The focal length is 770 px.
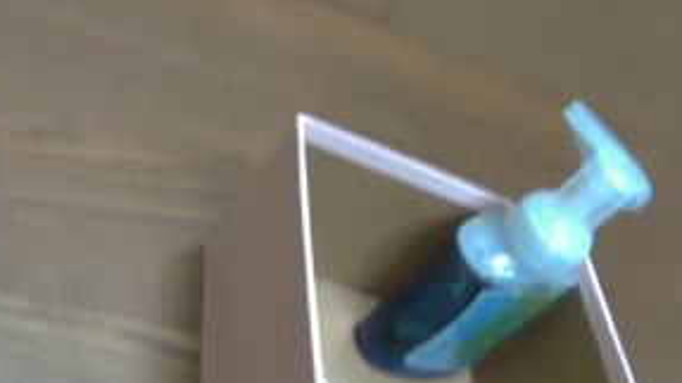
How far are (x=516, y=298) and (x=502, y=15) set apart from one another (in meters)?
0.422

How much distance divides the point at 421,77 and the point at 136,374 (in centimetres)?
43.8

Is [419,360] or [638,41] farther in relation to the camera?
[638,41]

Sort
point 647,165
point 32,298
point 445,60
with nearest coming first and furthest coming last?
point 32,298 → point 445,60 → point 647,165

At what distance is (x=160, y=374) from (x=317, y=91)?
297mm

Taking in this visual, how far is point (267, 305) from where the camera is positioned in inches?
12.76

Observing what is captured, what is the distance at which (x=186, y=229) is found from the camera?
425 millimetres

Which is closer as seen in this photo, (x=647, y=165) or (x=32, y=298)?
(x=32, y=298)

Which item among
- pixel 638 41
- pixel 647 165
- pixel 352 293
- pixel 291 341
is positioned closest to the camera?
pixel 291 341

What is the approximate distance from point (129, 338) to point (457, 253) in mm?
166

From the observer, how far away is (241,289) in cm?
35.5

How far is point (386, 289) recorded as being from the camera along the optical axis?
469mm

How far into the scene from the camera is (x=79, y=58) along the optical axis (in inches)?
18.54

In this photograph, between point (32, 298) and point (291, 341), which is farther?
point (32, 298)

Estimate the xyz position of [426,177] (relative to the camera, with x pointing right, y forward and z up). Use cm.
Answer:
(4.3, 40.4, 0.6)

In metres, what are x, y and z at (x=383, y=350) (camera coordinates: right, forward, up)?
(0.023, 0.427, -0.089)

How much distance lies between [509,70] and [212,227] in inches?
18.13

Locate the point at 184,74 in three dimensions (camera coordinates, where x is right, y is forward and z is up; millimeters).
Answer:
(-105, 519, 77)

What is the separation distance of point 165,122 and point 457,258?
0.661 feet

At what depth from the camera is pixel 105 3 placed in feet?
1.716

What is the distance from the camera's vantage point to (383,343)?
1.400 ft

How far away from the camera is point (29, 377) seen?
0.316 m

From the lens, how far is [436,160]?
2.057ft
